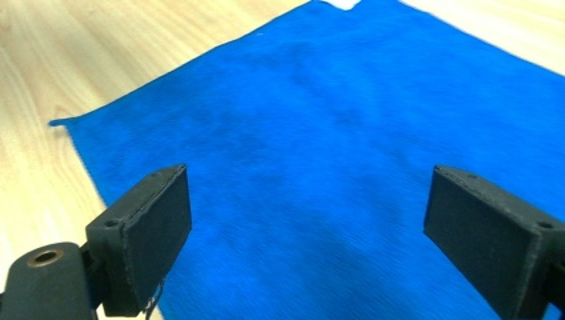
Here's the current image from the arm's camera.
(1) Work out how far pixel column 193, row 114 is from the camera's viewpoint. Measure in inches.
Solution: 8
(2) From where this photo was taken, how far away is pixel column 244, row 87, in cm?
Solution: 21
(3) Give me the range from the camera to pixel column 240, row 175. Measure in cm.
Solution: 17
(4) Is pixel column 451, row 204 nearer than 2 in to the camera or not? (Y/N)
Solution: N
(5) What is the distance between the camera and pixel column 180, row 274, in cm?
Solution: 14
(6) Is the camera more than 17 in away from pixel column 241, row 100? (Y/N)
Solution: N
